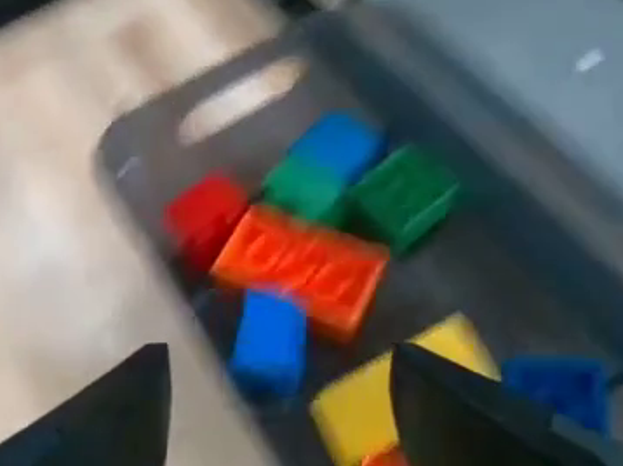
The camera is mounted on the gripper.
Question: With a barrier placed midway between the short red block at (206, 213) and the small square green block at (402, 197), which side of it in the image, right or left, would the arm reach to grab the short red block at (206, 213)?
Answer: Left.

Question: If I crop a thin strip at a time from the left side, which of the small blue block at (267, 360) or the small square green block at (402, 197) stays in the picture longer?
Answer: The small square green block.

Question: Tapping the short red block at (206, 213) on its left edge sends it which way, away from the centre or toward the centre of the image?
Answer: Toward the centre.

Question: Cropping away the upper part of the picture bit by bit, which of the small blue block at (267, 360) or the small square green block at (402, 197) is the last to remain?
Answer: The small blue block.

